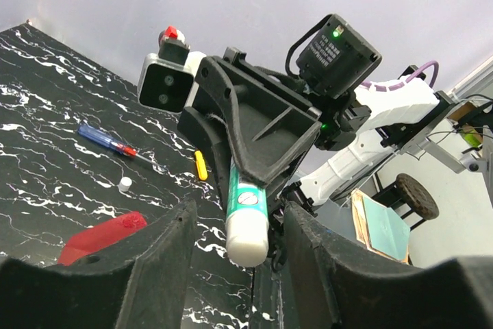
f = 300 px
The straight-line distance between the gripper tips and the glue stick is 26 millimeters.
